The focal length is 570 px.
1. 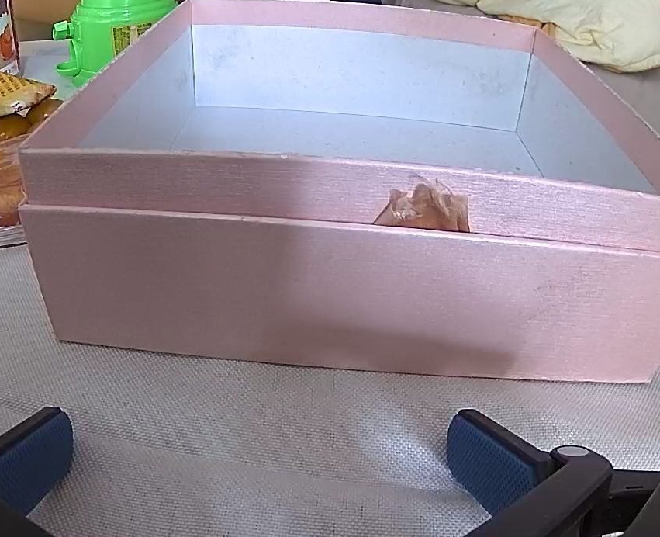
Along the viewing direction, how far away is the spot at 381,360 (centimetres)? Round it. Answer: 17 centimeters or so.
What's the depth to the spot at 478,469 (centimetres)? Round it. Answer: The spot at 478,469 sits about 12 centimeters away.
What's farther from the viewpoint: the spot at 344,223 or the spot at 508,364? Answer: Farther: the spot at 508,364
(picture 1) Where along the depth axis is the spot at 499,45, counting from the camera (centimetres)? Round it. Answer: Roughly 30 centimeters.
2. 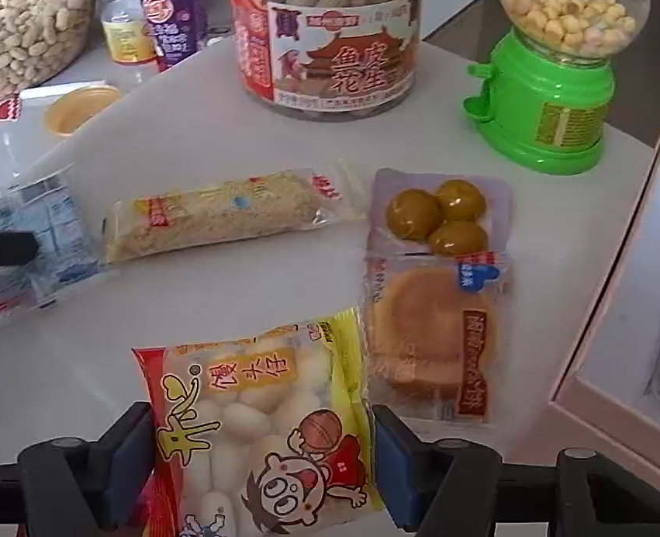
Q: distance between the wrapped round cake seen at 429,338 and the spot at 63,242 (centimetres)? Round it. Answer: ~19 centimeters
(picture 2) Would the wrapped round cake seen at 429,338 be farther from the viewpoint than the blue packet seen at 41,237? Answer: no
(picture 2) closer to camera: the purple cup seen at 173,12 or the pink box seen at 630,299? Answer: The pink box is closer.
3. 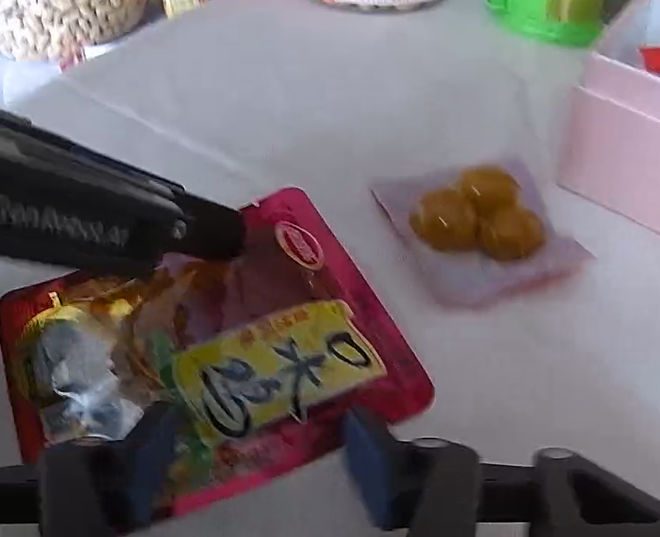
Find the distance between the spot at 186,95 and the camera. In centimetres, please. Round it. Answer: About 32 centimeters from the camera.
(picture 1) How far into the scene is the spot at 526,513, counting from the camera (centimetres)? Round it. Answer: It's roughly 7 centimeters from the lens.
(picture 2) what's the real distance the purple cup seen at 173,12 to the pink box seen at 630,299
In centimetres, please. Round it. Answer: approx 49 centimeters
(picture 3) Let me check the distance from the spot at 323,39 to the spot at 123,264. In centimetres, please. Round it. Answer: I'd say 29 centimeters.
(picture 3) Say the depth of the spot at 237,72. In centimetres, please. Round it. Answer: Close to 33 centimeters.
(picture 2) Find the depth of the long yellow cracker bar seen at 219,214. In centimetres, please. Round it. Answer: Looks like 27 centimeters.
